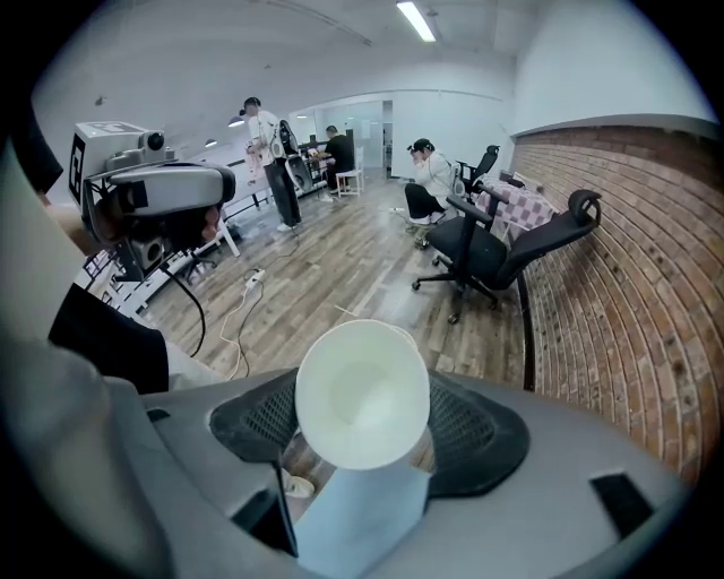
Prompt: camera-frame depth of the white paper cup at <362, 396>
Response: ~0.3 feet

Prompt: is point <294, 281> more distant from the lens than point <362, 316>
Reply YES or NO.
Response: YES

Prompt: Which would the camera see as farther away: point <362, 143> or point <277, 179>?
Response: point <362, 143>

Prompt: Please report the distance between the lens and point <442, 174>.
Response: ~5.1 feet

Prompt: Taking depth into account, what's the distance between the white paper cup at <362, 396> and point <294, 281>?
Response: ~4.9 feet

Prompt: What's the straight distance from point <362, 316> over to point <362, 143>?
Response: ~16.5 feet

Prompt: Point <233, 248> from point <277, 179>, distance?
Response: ~3.2 feet

